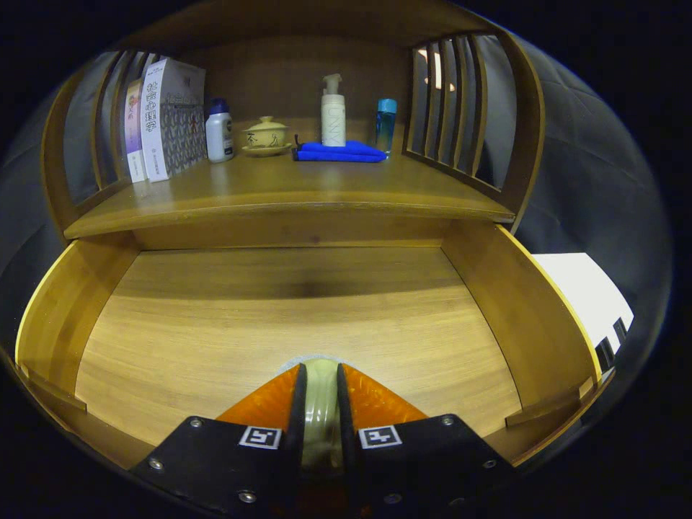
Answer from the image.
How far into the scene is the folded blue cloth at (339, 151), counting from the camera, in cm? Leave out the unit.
31.5

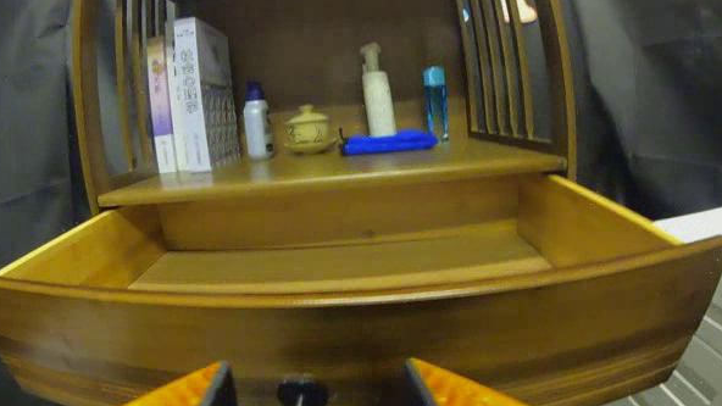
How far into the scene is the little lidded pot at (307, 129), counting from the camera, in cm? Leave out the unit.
59.6

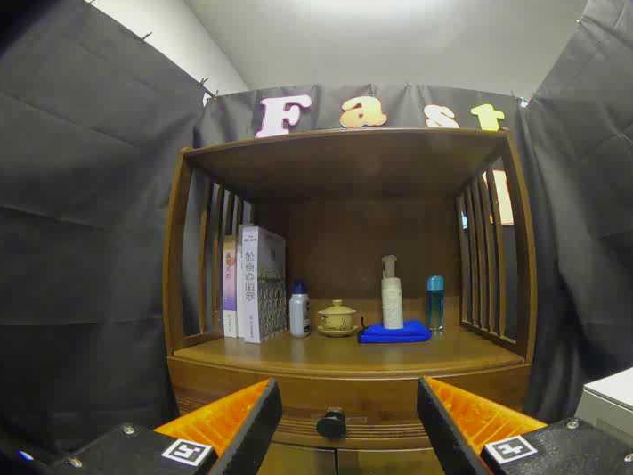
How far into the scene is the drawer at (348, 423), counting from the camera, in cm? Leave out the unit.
31.2

